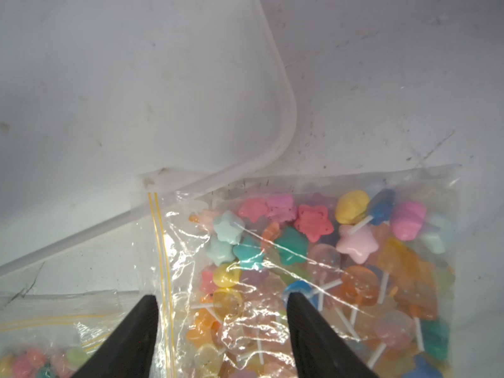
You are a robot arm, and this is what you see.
For alignment with the ziploc bag near (x=351, y=240), what lateral step should the arm take (inches)? Answer in a sentence.

The side-to-side move that centers the gripper on the ziploc bag near (x=351, y=240) is 3.4 inches to the right.

What depth does the camera see the white tray near (x=74, y=96) at (inches)? Answer in a sentence.

The distance from the camera to the white tray near (x=74, y=96) is 7.1 inches.

How far is the ziploc bag near (x=351, y=240) beyond where the jaws currently end, along the gripper axis (inches)? Answer in a sentence.

The approach-axis offset between the TCP and the ziploc bag near (x=351, y=240) is 1.9 inches.

Up or down relative to the camera picture to get the arm pointing at the white tray near (x=74, y=96)? Answer in a sentence.

For pointing at the white tray near (x=74, y=96), the required shift in the wrist image is up.

